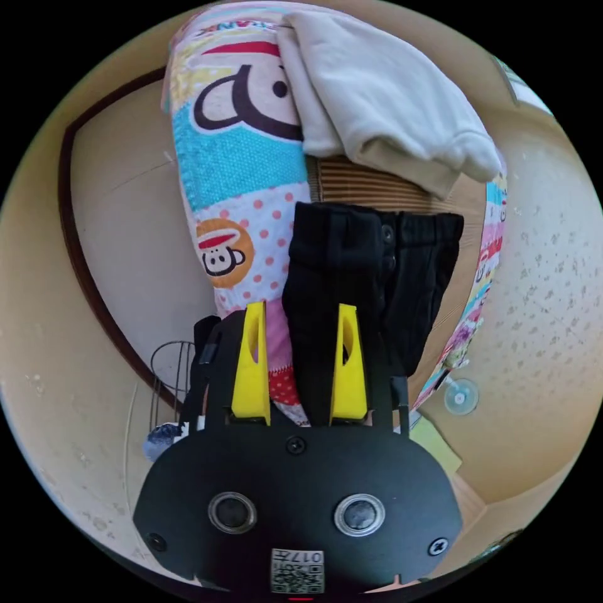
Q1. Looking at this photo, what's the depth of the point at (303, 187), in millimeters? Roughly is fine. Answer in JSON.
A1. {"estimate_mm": 149}

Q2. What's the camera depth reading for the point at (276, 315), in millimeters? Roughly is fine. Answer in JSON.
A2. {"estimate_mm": 209}

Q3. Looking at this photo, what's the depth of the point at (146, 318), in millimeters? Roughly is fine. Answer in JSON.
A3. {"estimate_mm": 635}

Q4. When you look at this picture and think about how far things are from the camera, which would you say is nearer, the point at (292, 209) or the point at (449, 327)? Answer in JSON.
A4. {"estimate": "point at (292, 209)"}

